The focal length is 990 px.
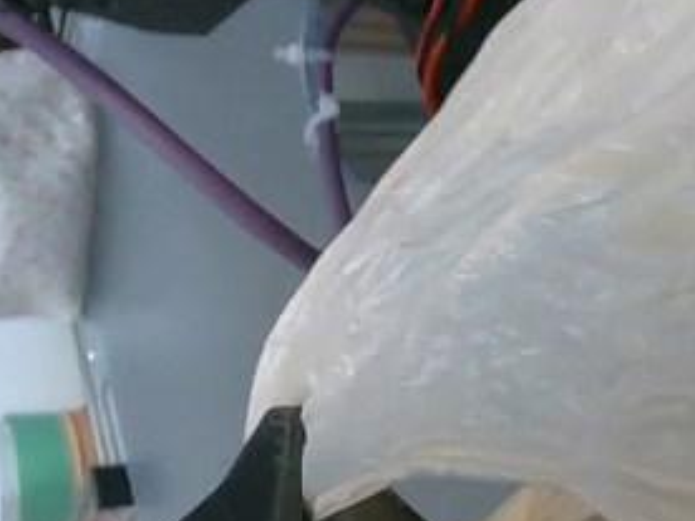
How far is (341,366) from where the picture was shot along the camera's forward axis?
13.2cm

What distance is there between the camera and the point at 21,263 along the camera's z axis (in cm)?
66.4

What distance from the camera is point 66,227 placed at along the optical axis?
2.175 feet

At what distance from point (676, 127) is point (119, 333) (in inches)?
20.86

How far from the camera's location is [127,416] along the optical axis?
63.1cm

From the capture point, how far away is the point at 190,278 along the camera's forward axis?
1.688 ft

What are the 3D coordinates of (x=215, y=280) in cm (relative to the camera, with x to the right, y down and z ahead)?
(-6.4, 1.0, 48.0)

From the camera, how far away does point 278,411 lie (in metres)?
0.139

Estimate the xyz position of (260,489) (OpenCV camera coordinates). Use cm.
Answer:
(-1.0, 2.5, 10.7)

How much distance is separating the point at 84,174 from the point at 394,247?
1.784ft

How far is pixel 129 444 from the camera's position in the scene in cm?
62.8

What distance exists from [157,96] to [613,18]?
424mm

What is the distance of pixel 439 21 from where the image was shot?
277 millimetres

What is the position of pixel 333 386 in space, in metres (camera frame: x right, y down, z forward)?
(-0.002, 0.017, 0.131)

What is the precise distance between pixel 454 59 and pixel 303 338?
0.514ft

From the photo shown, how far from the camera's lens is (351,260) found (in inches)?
5.49
